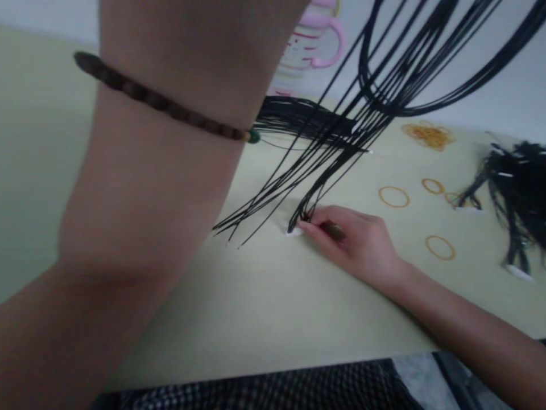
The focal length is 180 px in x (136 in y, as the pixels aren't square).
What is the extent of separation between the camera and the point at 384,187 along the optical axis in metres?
0.281

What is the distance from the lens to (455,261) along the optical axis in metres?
0.224

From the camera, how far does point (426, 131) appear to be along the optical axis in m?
0.425

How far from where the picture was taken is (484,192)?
0.323m

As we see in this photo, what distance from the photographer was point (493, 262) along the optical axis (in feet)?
0.757

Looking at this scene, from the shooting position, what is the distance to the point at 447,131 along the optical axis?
462 millimetres

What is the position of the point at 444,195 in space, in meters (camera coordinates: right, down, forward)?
(0.305, -0.024, 0.300)

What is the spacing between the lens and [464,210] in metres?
0.285

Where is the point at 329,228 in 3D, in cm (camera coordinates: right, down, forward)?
(6.2, 3.4, 19.3)

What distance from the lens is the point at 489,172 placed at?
0.366 metres

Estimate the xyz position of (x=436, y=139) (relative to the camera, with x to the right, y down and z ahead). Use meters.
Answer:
(0.404, -0.215, 0.416)

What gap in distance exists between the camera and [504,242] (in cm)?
25.5
